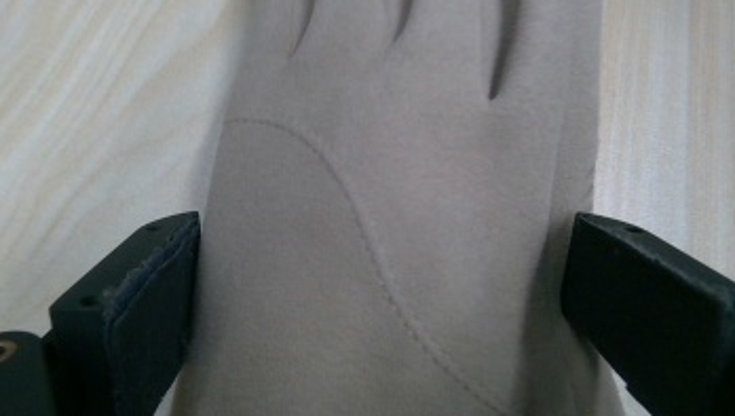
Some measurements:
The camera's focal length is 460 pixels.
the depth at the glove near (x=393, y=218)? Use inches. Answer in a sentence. Along the camera's viewing axis, the glove near (x=393, y=218) is 3.9 in out.
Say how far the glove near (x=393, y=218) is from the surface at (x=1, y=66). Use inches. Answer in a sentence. The vector from the glove near (x=393, y=218) to the surface at (x=1, y=66) has a length of 4.6 in.
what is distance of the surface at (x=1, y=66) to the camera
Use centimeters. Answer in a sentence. The camera sees the surface at (x=1, y=66) at a depth of 12.1 cm.
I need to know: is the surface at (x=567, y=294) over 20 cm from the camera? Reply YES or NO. NO
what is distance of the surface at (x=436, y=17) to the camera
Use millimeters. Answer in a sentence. The estimated depth of the surface at (x=436, y=17) from the camera is 128 mm.
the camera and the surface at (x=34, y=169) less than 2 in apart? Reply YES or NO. NO
